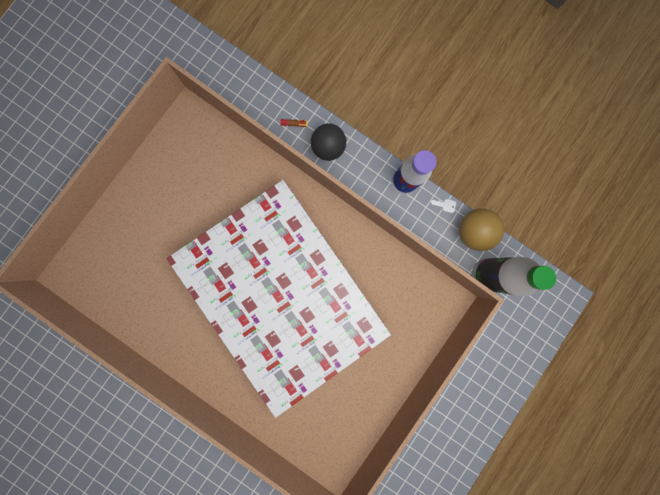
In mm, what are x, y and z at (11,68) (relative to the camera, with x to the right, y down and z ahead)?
(-516, -289, 587)

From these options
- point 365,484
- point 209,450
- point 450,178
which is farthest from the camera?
point 450,178

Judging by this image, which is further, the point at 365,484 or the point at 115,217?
the point at 115,217

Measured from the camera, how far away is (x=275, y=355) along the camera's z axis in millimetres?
525

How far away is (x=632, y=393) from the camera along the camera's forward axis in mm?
1347

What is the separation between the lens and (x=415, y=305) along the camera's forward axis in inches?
23.21

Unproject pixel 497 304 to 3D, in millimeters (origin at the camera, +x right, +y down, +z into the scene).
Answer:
(240, 83, 522)

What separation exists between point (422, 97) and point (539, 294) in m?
1.004

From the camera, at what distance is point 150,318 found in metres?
0.574

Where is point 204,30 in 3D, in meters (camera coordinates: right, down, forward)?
(-0.209, -0.361, 0.601)

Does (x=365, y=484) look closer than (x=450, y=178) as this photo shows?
Yes

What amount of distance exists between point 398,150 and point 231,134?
89.1 centimetres

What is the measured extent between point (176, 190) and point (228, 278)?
7.06 inches

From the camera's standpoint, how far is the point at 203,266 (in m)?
0.527

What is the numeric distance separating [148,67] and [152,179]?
0.613 feet

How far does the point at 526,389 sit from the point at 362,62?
48.36 inches

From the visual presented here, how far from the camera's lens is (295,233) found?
534 millimetres

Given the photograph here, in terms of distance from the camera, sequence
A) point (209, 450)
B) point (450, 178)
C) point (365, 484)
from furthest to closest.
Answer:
point (450, 178) > point (209, 450) > point (365, 484)

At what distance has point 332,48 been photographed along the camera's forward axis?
136.6cm

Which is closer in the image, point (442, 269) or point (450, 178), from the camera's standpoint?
point (442, 269)

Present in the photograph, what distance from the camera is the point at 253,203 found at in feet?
1.750

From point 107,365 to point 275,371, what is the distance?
0.750 feet

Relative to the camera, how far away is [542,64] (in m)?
1.392
